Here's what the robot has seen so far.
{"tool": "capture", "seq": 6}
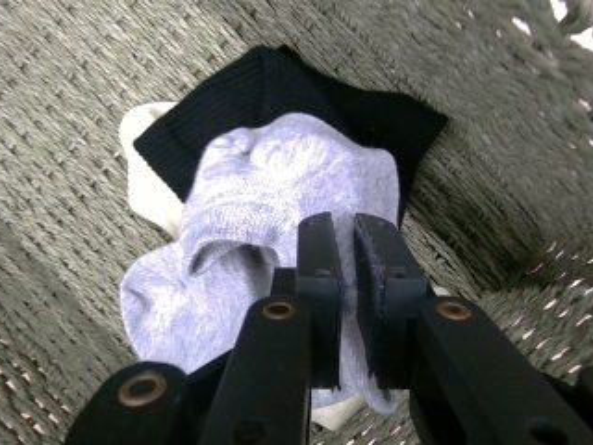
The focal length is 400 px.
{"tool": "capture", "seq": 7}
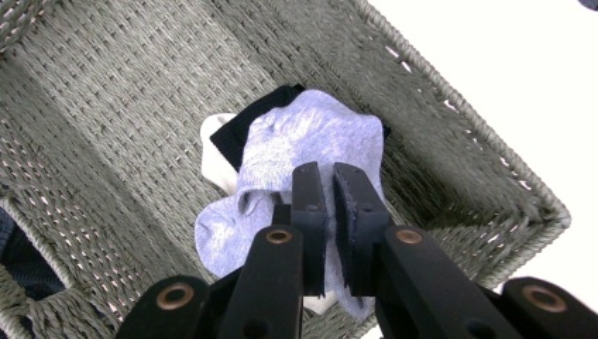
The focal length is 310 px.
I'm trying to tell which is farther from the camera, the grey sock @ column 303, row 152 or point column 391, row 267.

The grey sock @ column 303, row 152

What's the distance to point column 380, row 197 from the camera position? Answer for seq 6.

6.0in

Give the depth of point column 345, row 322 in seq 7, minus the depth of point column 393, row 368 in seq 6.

5.2in

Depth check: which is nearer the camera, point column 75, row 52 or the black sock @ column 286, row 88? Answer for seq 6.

The black sock @ column 286, row 88

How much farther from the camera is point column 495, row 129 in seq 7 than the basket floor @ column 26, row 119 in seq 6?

1.4in

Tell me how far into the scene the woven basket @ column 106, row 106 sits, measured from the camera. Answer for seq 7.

11.1in

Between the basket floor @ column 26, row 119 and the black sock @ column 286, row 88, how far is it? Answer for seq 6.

5.9in

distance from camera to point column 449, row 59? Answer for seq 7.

10.3in

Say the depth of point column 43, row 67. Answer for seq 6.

8.7in

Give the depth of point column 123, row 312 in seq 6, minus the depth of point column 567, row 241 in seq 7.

-2.2in

